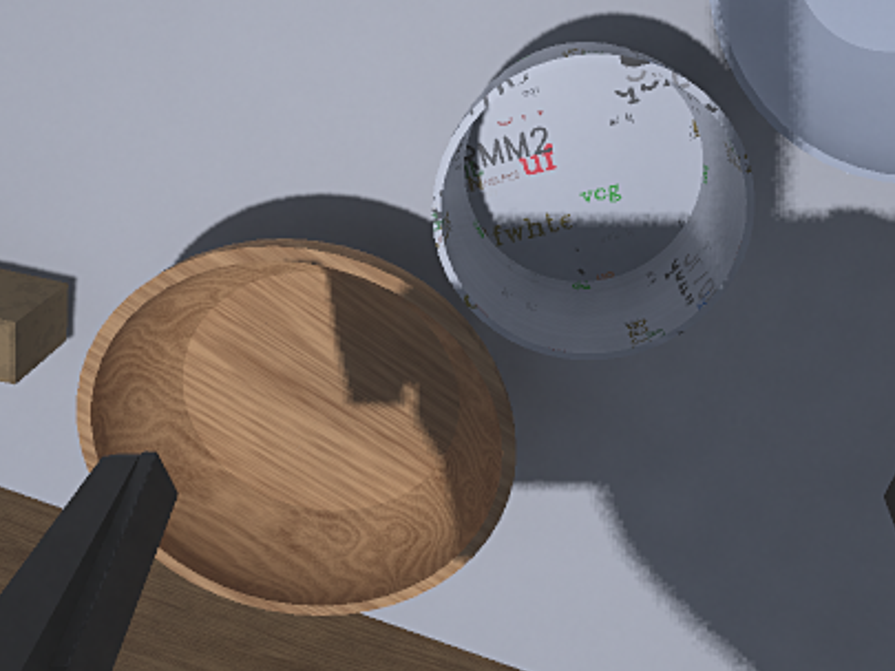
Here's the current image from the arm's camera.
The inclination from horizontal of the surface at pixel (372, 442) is 0°.
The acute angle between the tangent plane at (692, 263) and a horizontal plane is 87°.
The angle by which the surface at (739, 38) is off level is 56°.
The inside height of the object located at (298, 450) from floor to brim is 2 cm.
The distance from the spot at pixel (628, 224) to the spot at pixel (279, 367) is 10 cm.
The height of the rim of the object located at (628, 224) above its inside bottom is 3 cm.
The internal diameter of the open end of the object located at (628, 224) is 6 cm.
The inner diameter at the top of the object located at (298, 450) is 10 cm.
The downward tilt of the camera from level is 62°.
